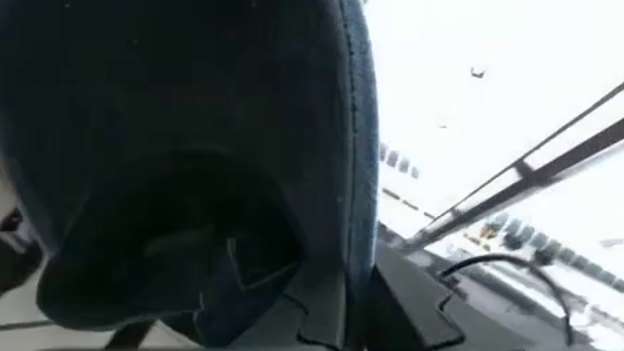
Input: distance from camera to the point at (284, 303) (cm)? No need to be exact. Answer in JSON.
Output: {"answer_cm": 7}
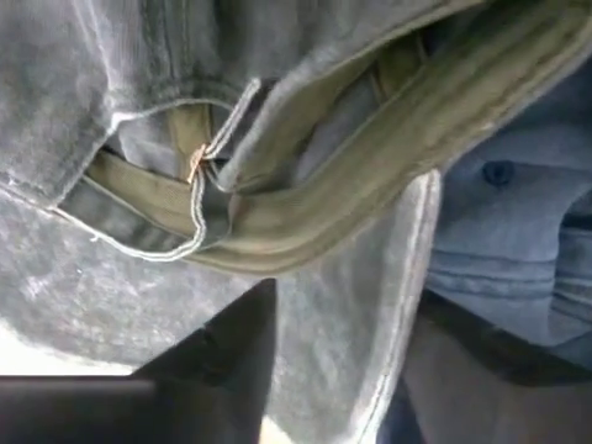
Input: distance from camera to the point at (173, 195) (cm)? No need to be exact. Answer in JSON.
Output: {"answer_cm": 14}
